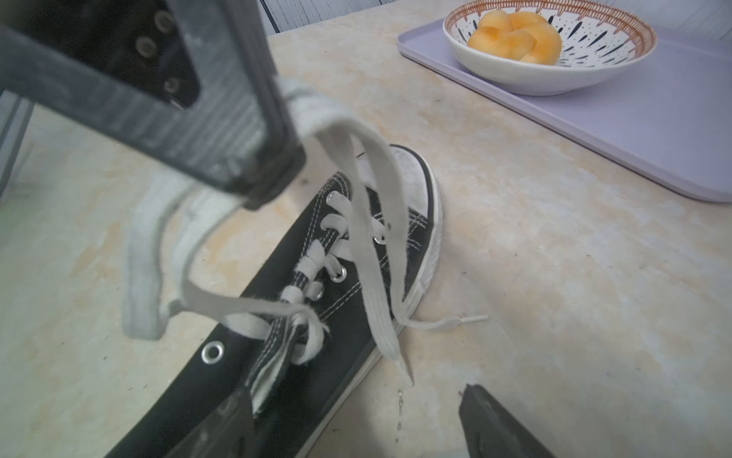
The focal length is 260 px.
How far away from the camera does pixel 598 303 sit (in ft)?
0.480

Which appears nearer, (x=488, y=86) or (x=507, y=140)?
(x=507, y=140)

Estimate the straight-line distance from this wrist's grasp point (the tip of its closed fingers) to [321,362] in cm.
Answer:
2.5

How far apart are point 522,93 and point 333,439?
0.321 m

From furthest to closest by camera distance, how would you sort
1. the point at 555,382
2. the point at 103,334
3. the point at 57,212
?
the point at 57,212, the point at 103,334, the point at 555,382

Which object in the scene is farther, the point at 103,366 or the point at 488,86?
the point at 488,86

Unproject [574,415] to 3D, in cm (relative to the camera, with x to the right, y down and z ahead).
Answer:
(9.9, 7.5, 11.9)

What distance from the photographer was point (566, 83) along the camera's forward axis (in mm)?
235

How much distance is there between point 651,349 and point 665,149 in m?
0.169

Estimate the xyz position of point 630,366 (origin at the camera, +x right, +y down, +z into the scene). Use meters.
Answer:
(0.135, 0.058, 0.128)

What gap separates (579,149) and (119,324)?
35.8 cm

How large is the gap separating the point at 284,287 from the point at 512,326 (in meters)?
0.124

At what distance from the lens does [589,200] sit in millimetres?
186

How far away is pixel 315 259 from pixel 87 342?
0.147m

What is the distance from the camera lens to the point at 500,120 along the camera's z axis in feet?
0.808

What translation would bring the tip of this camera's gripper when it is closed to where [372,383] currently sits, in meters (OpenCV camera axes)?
(0.005, 0.016, 0.035)

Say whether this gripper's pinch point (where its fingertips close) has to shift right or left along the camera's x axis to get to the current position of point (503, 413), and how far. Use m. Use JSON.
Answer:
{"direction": "right", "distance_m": 0.042}

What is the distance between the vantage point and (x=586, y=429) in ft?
0.379

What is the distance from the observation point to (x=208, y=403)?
9.8 cm

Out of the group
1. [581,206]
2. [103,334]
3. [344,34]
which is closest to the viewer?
[103,334]

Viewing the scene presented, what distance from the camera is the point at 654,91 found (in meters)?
0.248

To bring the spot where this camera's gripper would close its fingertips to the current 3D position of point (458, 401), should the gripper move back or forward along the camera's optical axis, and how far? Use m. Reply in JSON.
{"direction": "forward", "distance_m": 0.029}

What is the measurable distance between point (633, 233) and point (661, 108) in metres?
0.157

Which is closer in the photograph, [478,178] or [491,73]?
[478,178]

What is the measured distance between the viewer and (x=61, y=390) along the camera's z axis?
13.7cm

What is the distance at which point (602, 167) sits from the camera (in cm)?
20.4

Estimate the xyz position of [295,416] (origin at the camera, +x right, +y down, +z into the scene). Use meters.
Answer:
(-0.026, 0.064, 0.101)
